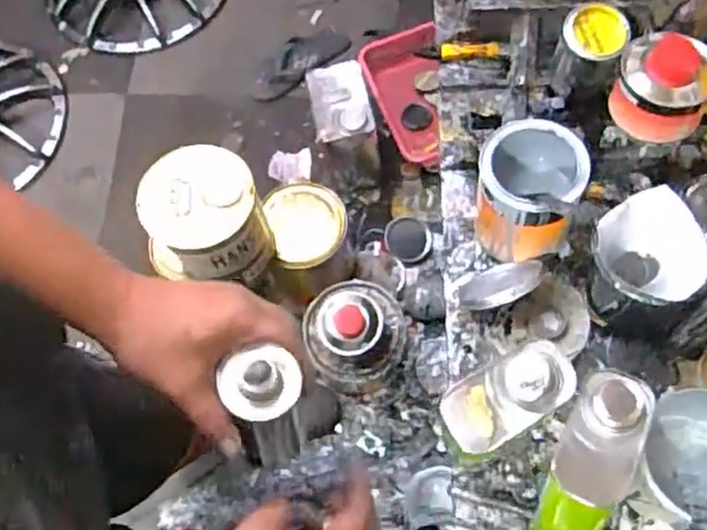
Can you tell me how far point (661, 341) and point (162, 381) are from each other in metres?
0.517

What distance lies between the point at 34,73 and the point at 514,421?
1.541m

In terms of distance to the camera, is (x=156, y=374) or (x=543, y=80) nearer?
(x=156, y=374)

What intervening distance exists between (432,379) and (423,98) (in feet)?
2.089

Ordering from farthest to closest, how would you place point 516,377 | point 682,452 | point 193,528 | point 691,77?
point 193,528 → point 691,77 → point 682,452 → point 516,377

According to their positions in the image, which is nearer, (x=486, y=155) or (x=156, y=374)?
(x=156, y=374)

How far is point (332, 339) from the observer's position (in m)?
1.106

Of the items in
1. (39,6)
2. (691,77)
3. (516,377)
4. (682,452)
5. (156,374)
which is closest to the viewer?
(156,374)

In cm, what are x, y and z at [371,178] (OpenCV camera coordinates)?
(4.1, -19.1, 154.2)

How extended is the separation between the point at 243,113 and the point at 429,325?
26.95 inches

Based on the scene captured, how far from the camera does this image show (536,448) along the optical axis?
0.727 meters

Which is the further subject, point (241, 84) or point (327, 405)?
point (241, 84)

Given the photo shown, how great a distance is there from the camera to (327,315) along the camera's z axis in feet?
3.631

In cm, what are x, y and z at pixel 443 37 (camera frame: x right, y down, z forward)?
(12.5, -31.4, 94.7)

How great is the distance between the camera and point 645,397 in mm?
543

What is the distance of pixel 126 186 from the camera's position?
1.679 m

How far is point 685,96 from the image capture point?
2.282ft

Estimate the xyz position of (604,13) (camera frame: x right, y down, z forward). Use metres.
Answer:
(0.293, -0.294, 0.787)

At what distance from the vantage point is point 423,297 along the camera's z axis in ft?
4.554

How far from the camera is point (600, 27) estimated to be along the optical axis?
2.561 ft

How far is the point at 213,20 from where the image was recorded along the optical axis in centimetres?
175.5

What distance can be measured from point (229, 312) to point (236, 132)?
4.038 ft

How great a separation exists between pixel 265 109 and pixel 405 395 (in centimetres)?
74.3
